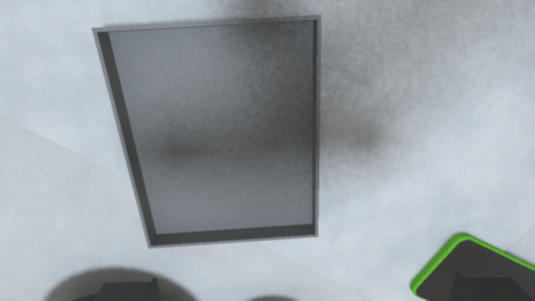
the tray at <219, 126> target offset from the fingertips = Left: 4 centimeters, up: 2 centimeters and forward: 12 centimeters
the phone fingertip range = 22 centimeters
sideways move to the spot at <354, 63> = Right: 4 centimeters
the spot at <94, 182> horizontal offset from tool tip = Left: 14 centimeters
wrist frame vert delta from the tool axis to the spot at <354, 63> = Up: 6 centimeters
